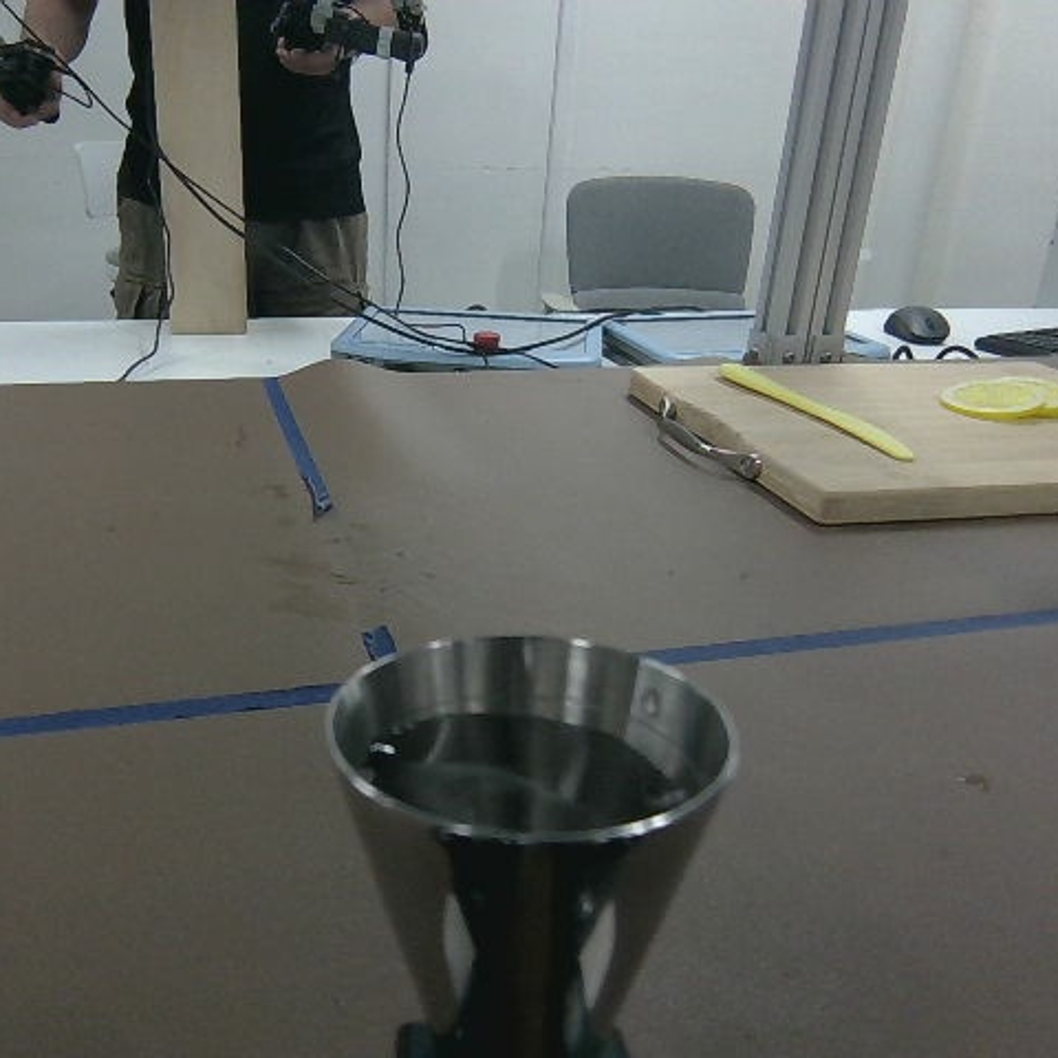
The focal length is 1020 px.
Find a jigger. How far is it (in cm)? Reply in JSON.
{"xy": [536, 781], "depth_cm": 16.9}
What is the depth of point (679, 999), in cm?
23.2
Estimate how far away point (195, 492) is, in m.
0.505
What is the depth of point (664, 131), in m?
2.681
